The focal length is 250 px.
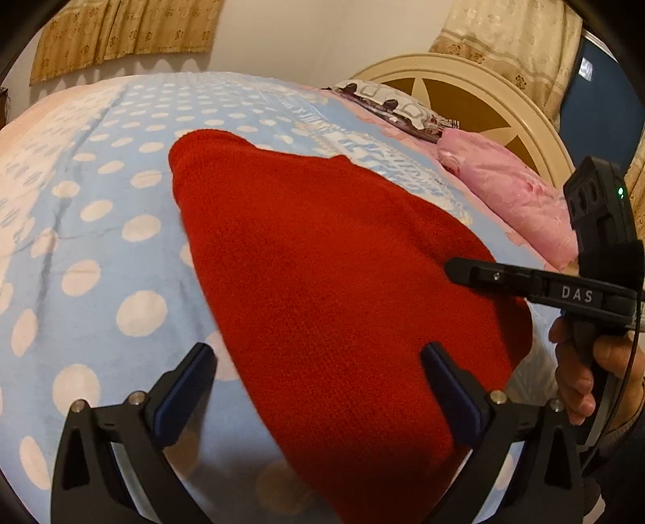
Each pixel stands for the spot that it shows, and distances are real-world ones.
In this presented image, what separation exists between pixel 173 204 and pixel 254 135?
0.171 meters

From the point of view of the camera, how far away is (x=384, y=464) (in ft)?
0.236

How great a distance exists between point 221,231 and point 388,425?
4.48 inches

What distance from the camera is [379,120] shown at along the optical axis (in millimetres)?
694

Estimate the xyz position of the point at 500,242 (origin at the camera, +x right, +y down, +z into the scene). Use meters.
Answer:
(0.306, -0.053, 0.322)

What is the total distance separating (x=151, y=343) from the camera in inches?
3.49

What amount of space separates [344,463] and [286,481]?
0.084 feet

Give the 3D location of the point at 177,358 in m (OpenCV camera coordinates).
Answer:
(-0.061, 0.036, 0.090)

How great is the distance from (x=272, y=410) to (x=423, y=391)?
64mm

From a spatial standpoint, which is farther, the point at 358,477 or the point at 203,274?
the point at 203,274

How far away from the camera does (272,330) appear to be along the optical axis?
97 mm

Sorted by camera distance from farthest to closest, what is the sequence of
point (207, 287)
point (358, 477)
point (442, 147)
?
point (442, 147) → point (207, 287) → point (358, 477)

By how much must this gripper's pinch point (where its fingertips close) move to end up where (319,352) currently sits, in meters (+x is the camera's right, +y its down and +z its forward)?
(0.001, -0.004, -0.038)

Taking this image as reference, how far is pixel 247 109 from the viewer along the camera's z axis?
337 millimetres

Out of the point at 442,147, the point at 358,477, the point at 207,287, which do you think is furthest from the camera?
the point at 442,147

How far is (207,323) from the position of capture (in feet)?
0.347

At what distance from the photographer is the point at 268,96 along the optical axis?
451 mm

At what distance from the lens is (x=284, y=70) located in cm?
123.2

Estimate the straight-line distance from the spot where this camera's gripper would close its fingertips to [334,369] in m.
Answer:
0.042

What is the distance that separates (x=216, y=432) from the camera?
7.7cm

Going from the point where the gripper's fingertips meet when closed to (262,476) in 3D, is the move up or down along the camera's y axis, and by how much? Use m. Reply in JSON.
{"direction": "down", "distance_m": 0.045}

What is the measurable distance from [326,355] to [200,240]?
0.084 meters

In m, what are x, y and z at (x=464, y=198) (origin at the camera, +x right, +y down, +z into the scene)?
(0.308, -0.160, 0.427)

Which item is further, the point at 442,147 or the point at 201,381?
the point at 442,147

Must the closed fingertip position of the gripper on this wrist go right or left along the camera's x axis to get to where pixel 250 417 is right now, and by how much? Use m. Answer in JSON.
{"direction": "left", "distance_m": 0.027}

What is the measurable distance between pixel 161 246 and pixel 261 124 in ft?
0.880

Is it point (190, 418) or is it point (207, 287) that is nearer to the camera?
point (190, 418)
